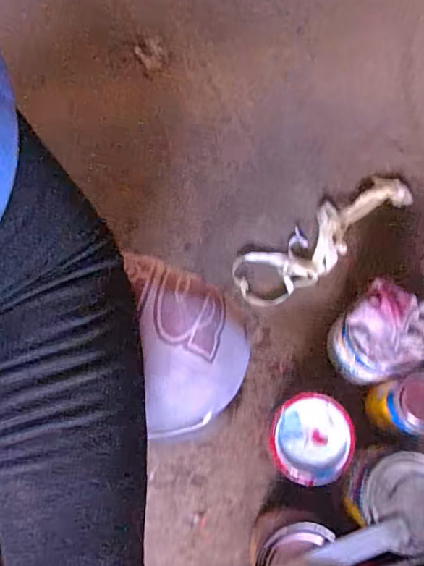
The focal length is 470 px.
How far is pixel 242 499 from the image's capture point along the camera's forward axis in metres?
0.628

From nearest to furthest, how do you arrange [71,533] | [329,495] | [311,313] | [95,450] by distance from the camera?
[71,533]
[95,450]
[329,495]
[311,313]

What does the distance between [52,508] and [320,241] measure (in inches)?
22.92

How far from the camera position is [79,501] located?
8.74 inches

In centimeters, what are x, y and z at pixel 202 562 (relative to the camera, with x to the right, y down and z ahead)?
(-1.1, 37.3, 60.7)

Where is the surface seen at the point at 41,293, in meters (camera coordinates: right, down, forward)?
(-0.090, 0.006, 0.250)

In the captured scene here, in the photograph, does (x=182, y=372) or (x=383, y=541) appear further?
(x=383, y=541)

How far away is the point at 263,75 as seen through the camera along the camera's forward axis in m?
0.856

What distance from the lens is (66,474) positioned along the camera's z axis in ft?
0.748

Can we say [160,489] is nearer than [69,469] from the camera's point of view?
No

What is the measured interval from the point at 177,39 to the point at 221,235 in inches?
15.50

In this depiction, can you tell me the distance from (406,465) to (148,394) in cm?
38.6

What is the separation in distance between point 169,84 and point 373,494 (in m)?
0.738

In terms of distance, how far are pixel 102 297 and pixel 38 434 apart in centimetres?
7.7

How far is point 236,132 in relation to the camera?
0.826 m

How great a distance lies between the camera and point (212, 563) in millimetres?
606

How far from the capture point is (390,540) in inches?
19.35

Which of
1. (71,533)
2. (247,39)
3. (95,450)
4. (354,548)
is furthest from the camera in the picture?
(247,39)

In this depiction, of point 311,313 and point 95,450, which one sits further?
point 311,313

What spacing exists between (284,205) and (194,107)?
255 mm

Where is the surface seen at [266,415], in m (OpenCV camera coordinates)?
(0.080, 0.193, 0.667)

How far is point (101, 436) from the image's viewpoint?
0.242 m

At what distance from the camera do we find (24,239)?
245mm
